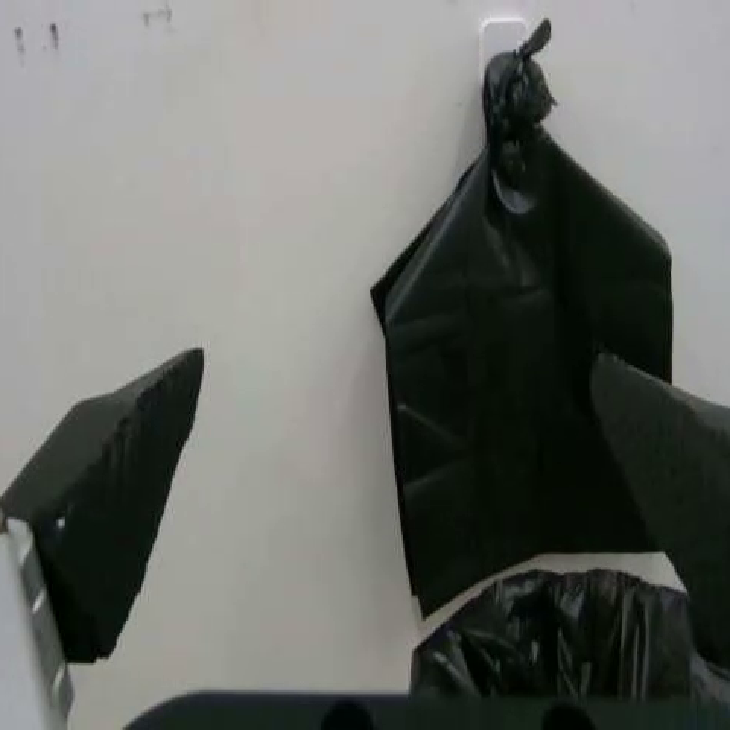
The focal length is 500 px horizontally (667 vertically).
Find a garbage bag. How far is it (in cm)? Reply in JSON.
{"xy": [531, 274], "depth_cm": 51.1}
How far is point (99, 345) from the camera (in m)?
0.498
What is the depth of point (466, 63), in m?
0.499
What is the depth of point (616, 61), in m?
0.516
